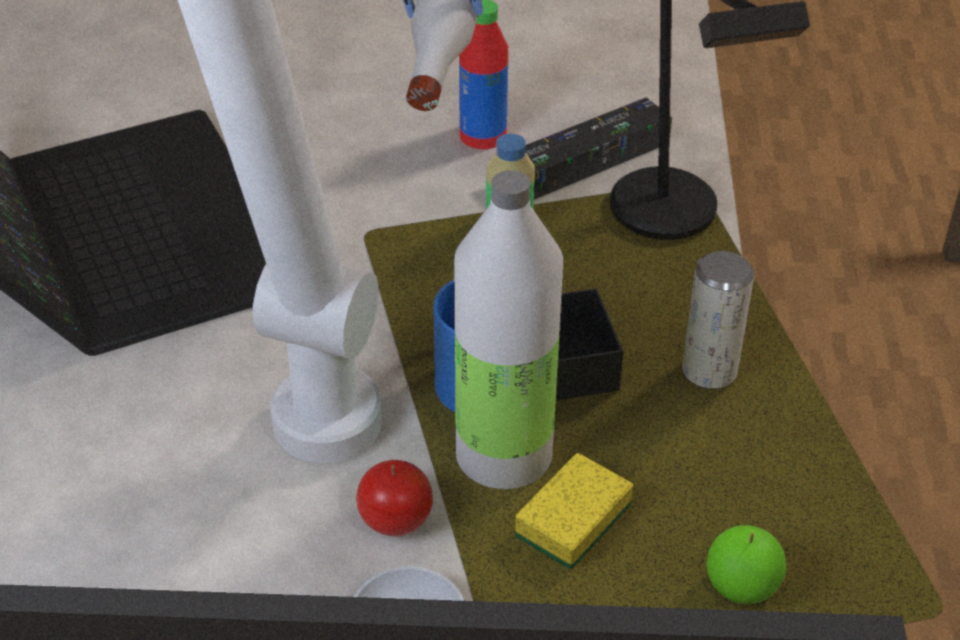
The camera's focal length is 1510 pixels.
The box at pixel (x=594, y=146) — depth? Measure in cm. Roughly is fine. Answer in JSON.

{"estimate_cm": 167}

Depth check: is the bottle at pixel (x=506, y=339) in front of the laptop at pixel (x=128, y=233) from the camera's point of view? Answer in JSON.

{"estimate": true}

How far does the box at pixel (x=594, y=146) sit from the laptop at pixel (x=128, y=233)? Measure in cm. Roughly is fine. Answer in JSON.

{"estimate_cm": 51}

